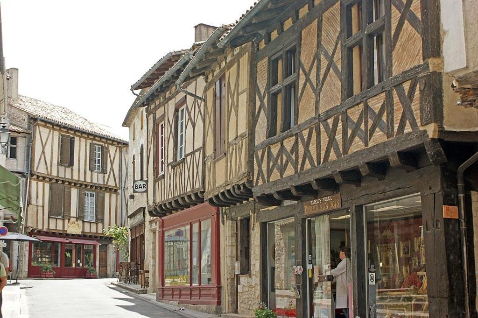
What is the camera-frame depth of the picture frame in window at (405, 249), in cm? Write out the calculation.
Opposite edges: (406, 240), (406, 257)
Real size parallel to the image plane ~ 20.6 cm
Size in the image = 257 - 240 = 17 px
Focal length ~ 660 px
Depth = focal length * real size / size in the image = 660 * 20.6 / 17 = 799.8 cm
